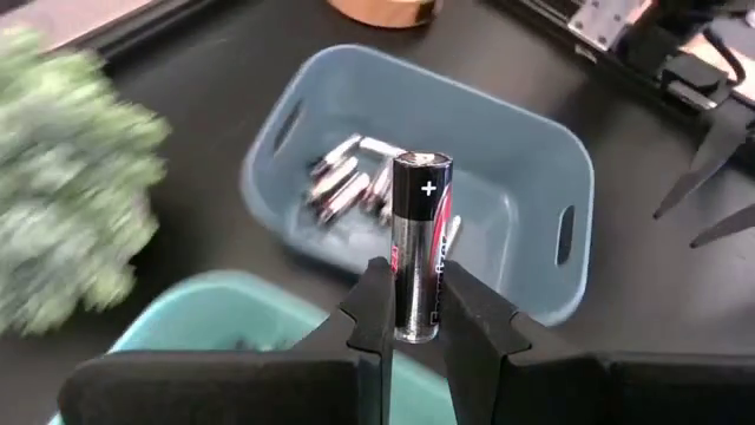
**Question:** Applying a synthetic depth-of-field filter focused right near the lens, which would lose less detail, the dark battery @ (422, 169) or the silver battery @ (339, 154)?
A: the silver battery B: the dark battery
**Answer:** B

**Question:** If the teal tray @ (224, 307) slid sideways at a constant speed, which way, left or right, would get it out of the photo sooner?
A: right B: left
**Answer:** B

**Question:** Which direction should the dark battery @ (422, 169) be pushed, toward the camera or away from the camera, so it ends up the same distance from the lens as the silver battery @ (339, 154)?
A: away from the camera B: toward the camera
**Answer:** A

